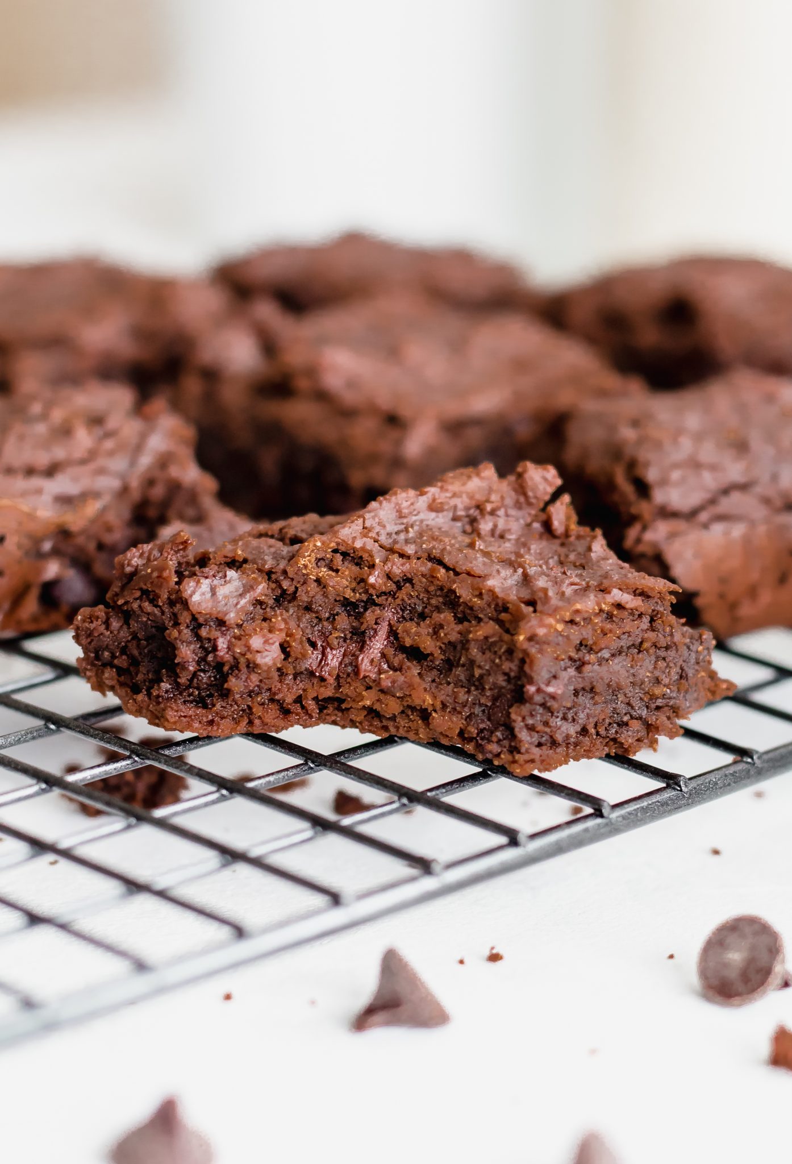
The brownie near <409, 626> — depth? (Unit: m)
0.237 meters.

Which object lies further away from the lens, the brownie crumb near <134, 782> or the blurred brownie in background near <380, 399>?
The blurred brownie in background.

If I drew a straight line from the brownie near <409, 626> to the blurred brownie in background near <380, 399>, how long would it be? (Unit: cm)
7.0 centimeters.

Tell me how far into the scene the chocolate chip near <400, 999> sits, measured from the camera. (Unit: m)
0.215 meters.

